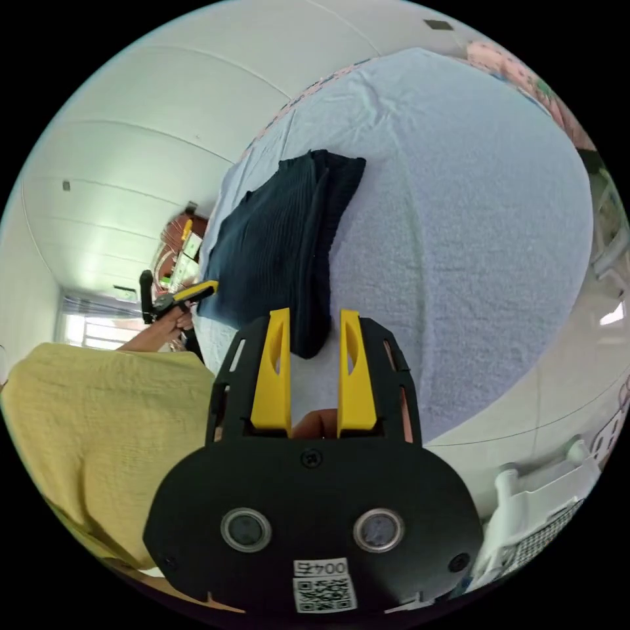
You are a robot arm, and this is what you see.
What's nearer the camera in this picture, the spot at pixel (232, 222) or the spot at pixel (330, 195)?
The spot at pixel (330, 195).
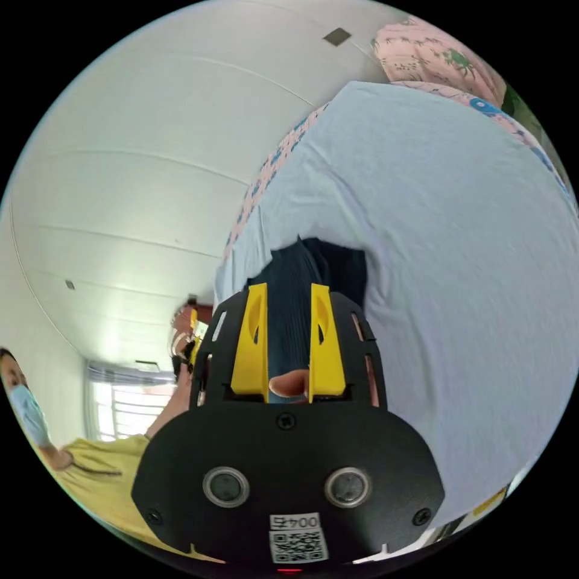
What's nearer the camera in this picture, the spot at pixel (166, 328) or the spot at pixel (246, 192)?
The spot at pixel (246, 192).
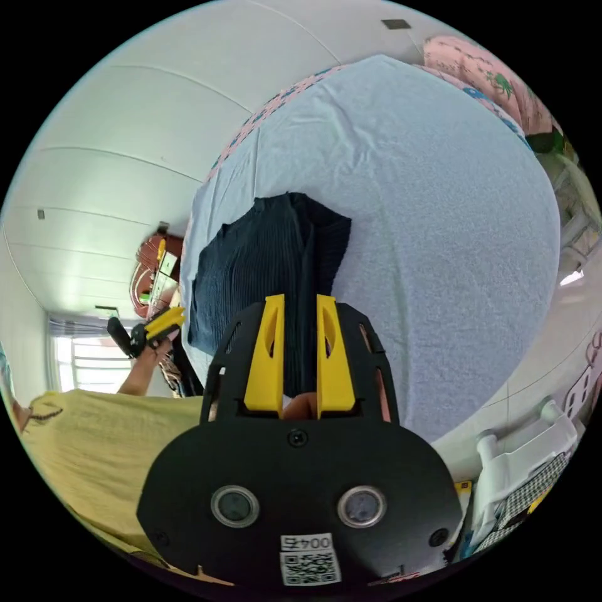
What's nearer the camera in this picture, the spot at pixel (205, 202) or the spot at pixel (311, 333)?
The spot at pixel (311, 333).
